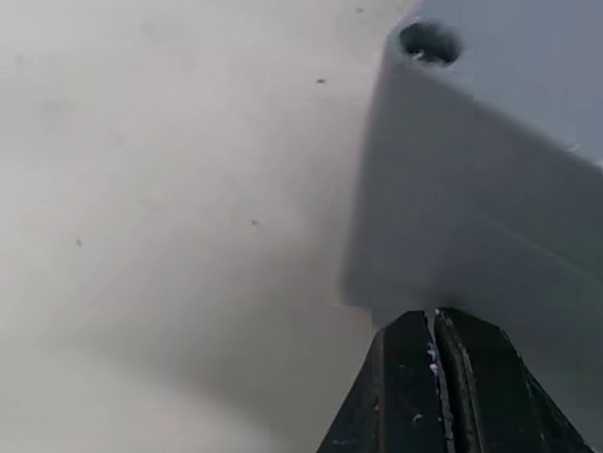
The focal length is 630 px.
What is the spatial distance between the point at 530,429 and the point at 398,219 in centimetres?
3.3

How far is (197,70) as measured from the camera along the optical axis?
14.7 centimetres

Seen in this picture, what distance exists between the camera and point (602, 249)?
0.067 m

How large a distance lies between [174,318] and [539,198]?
67 mm

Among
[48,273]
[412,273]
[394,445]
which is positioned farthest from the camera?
[48,273]

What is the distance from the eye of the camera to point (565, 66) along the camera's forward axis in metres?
0.068

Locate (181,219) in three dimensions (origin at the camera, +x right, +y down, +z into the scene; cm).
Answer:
(-2.3, -0.1, 12.3)

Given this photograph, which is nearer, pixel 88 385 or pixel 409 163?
pixel 409 163

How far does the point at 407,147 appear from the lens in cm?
7.4

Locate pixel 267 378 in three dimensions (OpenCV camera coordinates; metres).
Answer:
(-0.006, 0.025, 0.104)

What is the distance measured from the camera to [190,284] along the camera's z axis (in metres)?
0.115

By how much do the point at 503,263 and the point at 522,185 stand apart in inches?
0.52

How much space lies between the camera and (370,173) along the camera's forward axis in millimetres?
81

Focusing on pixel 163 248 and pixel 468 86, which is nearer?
pixel 468 86

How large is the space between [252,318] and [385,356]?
4.0 centimetres

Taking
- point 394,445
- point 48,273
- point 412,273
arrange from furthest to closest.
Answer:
point 48,273
point 412,273
point 394,445

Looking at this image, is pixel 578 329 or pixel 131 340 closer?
pixel 578 329

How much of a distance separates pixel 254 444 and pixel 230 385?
1.1cm

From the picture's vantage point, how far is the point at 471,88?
6.5 centimetres

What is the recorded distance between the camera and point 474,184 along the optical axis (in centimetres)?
7.1

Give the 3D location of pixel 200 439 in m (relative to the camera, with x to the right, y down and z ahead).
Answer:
(-0.016, 0.033, 0.098)

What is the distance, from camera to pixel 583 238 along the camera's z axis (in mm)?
67

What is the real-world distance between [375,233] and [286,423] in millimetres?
35
